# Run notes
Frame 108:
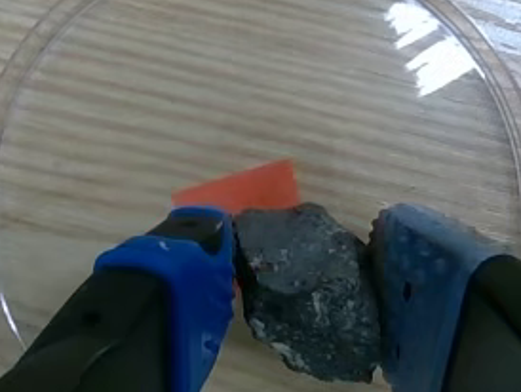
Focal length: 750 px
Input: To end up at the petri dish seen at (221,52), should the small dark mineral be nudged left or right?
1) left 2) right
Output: 1)
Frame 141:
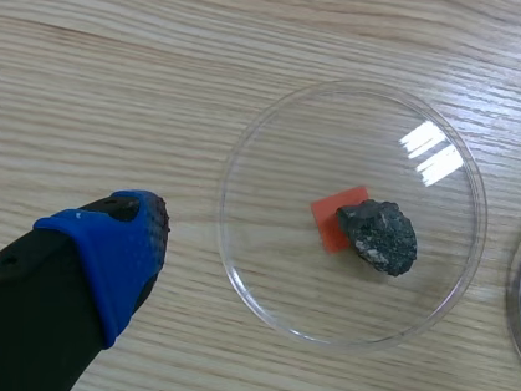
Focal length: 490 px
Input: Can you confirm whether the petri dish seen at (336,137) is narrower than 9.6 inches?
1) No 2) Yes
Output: 2)
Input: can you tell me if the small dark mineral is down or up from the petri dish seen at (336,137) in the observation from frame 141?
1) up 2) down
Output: 2)
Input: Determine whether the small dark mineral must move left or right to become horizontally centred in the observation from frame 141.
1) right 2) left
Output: 2)
